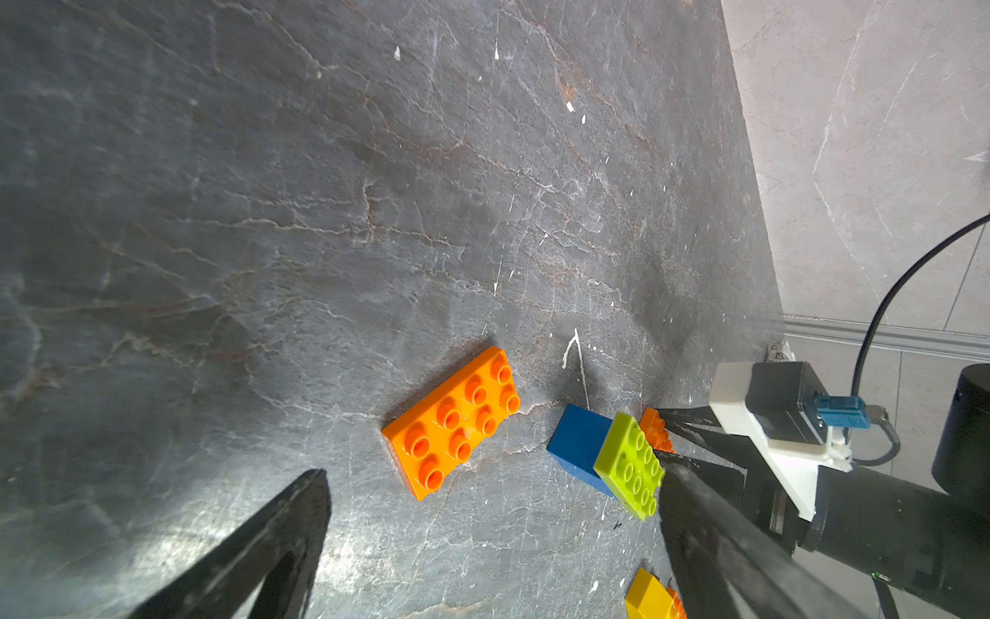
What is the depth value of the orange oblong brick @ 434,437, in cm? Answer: 14.4 centimeters.
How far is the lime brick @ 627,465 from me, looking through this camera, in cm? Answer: 17.8 centimeters.
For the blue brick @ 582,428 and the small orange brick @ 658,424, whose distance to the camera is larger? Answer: The small orange brick.
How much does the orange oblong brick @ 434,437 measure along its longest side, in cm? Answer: 6.4 centimeters.
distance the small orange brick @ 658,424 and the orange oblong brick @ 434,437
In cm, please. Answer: 23.1 centimeters.
